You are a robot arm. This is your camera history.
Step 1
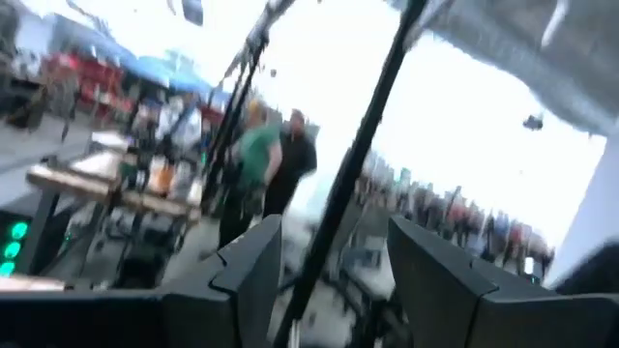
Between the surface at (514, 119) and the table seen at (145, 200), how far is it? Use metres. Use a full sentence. The surface at (514, 119) lies at a distance from the table seen at (145, 200) of about 3.94 m.
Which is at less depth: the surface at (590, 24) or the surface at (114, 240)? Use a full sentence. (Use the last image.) Of the surface at (590, 24) and the surface at (114, 240), the lower depth value goes to the surface at (114, 240).
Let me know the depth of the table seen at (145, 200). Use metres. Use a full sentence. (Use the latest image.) From where the picture was taken, the table seen at (145, 200) is about 1.60 m away.
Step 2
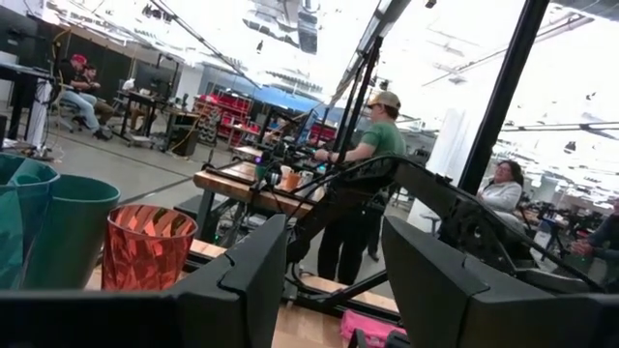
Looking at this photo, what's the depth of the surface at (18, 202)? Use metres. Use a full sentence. In camera coordinates, the surface at (18, 202) has a depth of 0.22 m.
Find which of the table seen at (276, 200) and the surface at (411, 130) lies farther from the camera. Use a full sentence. Seen from the camera, of the table seen at (276, 200) and the surface at (411, 130) the further one is the surface at (411, 130).
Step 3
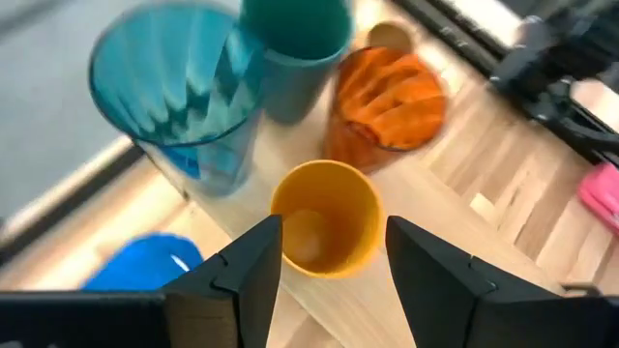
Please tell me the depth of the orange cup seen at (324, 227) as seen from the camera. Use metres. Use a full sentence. From the viewpoint of this photo, the orange cup seen at (324, 227) is 0.31 m away.
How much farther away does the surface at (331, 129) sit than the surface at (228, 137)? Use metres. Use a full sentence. The surface at (331, 129) is more remote from the camera than the surface at (228, 137) by 0.11 m.
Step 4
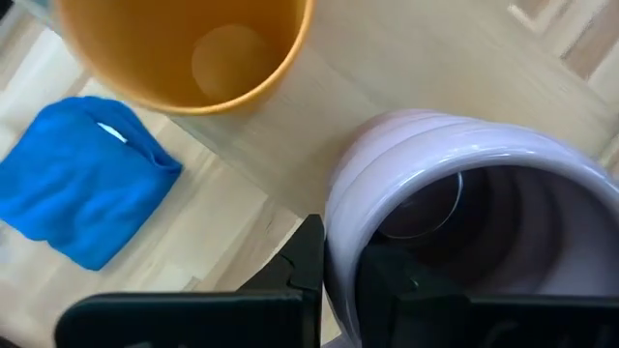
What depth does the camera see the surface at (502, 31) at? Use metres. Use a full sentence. The surface at (502, 31) appears at a camera distance of 0.22 m.
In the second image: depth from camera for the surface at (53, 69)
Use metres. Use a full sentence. From the lens, the surface at (53, 69) is about 3.64 m away.
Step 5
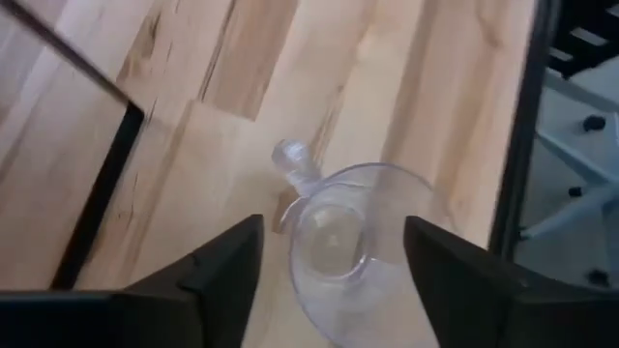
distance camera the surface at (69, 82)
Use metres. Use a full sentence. The image puts the surface at (69, 82) at a depth of 0.18 m.
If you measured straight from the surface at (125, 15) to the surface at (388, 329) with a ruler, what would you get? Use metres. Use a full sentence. In the real scene, the surface at (125, 15) and the surface at (388, 329) are separated by 0.26 m, point to point.
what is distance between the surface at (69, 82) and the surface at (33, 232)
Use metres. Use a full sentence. As the crow flies, the surface at (69, 82) to the surface at (33, 232) is 0.09 m.
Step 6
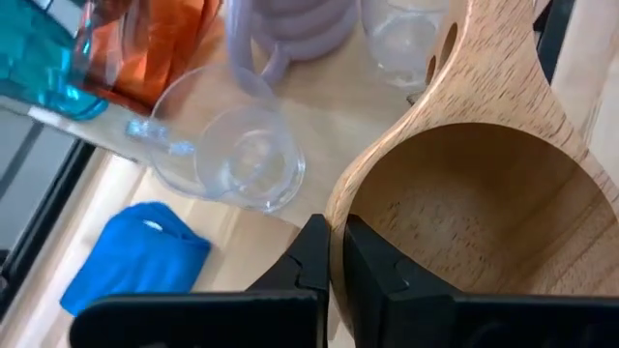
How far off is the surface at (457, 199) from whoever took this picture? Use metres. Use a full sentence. Along the camera's viewing axis, the surface at (457, 199) is 0.12 m out.
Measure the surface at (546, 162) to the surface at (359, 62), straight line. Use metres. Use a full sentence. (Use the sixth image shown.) The Euclidean distance from the surface at (546, 162) to the surface at (359, 62) measures 0.17 m.
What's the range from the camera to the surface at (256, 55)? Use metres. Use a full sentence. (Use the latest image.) From the lens, the surface at (256, 55) is about 0.27 m away.
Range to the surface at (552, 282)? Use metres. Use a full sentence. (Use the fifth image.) The surface at (552, 282) sits 0.06 m from the camera.
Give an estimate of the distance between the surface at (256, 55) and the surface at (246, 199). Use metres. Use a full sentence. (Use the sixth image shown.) Between the surface at (256, 55) and the surface at (246, 199), the distance is 0.12 m.
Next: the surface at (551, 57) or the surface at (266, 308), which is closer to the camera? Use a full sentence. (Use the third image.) Comparing how far the surface at (551, 57) and the surface at (266, 308) are from the camera, the nearer is the surface at (266, 308).
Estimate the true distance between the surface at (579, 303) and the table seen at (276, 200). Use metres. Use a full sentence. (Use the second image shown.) The surface at (579, 303) and the table seen at (276, 200) sit about 1.75 m from each other.
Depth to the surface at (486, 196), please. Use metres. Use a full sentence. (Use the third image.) The depth at the surface at (486, 196) is 0.51 m.
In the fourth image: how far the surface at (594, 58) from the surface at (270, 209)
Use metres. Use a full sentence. Going straight from the surface at (594, 58) to the surface at (270, 209) covers 0.43 m.
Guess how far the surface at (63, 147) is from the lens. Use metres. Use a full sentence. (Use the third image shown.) The surface at (63, 147) is at a depth of 1.27 m.
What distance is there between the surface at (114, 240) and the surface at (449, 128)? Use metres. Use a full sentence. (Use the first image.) The segment joining the surface at (114, 240) and the surface at (449, 128) has a length of 3.61 m.
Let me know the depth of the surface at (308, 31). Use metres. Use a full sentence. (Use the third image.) In camera coordinates, the surface at (308, 31) has a depth of 0.27 m.
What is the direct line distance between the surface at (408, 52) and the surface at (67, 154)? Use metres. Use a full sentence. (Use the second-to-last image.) A straight line from the surface at (408, 52) to the surface at (67, 154) would be 0.23 m long.
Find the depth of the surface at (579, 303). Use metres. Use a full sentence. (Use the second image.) As far as I can tell, the surface at (579, 303) is 0.04 m from the camera.
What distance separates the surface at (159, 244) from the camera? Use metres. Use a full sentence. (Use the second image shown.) The range from the camera to the surface at (159, 244) is 0.31 m.
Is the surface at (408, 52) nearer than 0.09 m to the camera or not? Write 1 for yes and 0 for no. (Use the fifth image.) 0
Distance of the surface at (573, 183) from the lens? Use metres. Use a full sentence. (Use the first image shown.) Along the camera's viewing axis, the surface at (573, 183) is 3.70 m out.
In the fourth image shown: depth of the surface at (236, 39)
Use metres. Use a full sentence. Looking through the camera, the surface at (236, 39) is about 0.20 m away.
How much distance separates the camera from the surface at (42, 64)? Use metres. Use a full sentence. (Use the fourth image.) The surface at (42, 64) is at a depth of 0.31 m.
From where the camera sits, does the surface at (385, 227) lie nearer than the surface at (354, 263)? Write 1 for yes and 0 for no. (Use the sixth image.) 0
